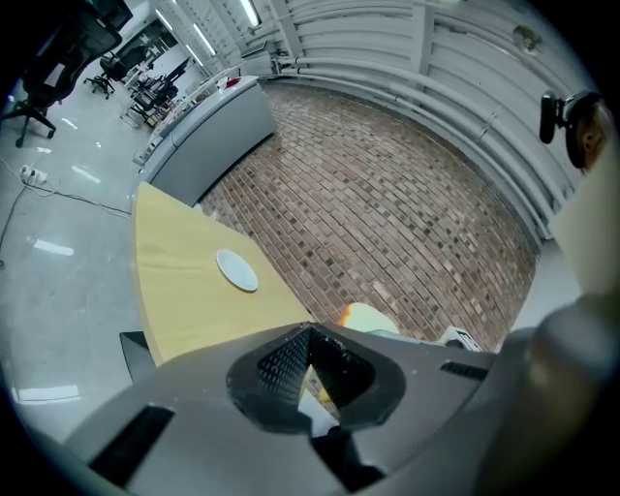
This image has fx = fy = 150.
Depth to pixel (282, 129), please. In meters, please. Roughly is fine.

Approximately 1.36 m

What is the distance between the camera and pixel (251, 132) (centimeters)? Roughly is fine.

Approximately 116 cm

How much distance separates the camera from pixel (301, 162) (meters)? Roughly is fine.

Approximately 1.15 m

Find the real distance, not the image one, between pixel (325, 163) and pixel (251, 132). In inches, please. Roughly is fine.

Approximately 33 in

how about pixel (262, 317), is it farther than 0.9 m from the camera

No

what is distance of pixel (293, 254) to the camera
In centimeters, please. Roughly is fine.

Approximately 97 cm

